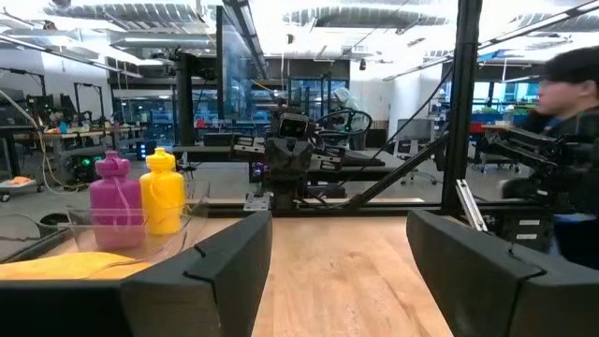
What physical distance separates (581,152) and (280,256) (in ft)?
2.595

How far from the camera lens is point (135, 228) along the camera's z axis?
564mm

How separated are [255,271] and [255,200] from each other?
744mm

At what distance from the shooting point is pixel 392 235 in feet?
2.173

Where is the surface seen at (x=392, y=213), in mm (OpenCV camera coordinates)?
(234, 110, 784)

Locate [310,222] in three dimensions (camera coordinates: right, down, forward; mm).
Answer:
(20, 125, 745)

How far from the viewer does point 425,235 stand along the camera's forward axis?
93 millimetres

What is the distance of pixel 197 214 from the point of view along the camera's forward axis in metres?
0.707

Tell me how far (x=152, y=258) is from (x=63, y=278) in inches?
7.16

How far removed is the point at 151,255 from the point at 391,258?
43.8 cm

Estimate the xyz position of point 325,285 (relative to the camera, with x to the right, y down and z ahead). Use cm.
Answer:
(3.5, 17.3, 45.9)

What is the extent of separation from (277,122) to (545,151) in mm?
720

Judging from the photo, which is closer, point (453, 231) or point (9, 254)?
point (453, 231)

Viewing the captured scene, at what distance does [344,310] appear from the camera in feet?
1.300

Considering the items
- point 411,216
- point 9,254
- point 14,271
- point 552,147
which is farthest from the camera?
point 552,147

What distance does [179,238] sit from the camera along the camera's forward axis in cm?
61.0

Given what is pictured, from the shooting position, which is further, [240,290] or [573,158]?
[573,158]

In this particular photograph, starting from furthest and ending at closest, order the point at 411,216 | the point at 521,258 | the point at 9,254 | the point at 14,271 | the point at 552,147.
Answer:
the point at 552,147
the point at 9,254
the point at 14,271
the point at 411,216
the point at 521,258

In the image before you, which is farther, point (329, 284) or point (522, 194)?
point (522, 194)

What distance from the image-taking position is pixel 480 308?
0.069 m

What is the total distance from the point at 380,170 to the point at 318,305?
78.2 cm

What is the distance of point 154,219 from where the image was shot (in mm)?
606

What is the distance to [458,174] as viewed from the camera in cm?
75.2
